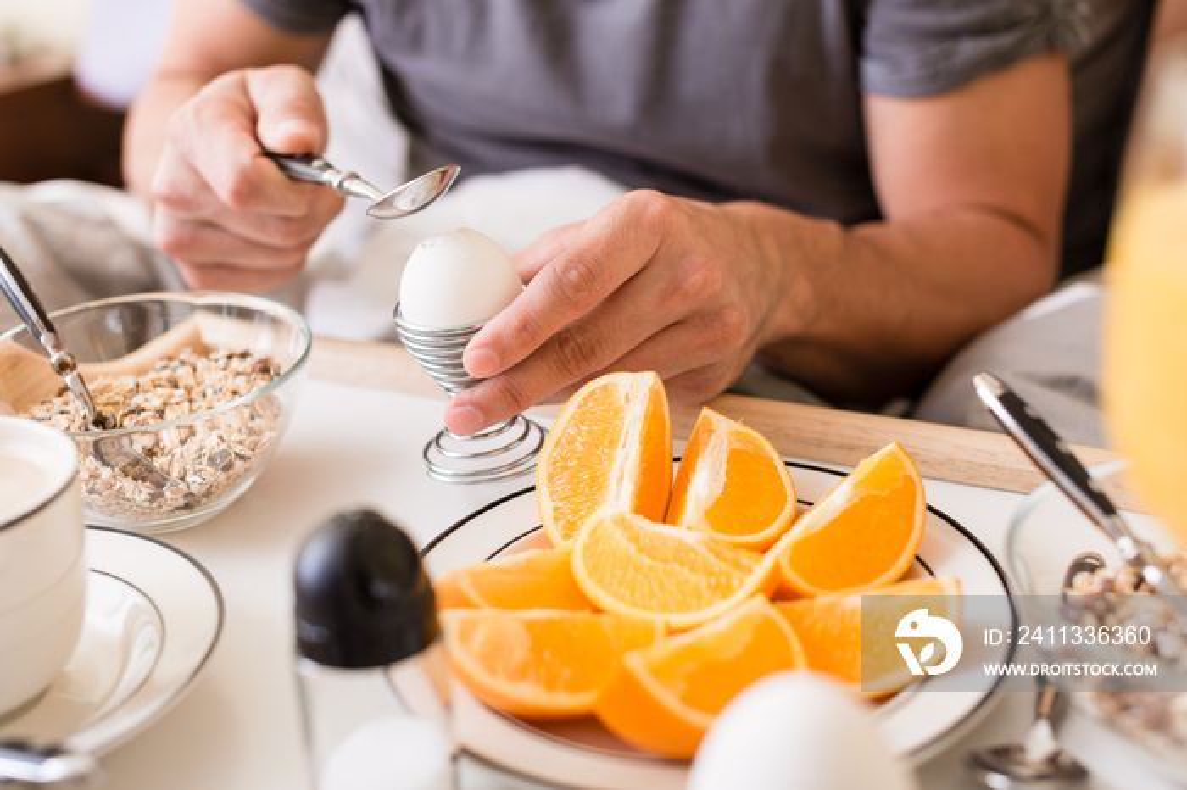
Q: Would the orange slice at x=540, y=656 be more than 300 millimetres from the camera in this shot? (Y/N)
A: Y
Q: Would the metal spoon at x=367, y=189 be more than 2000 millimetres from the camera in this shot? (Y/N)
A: N
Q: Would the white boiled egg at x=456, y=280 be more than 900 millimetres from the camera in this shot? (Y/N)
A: N
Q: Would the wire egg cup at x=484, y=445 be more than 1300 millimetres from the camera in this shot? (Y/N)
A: N
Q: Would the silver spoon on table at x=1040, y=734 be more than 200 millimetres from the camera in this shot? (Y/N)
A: Y
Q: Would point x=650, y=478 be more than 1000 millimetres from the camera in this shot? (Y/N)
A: N
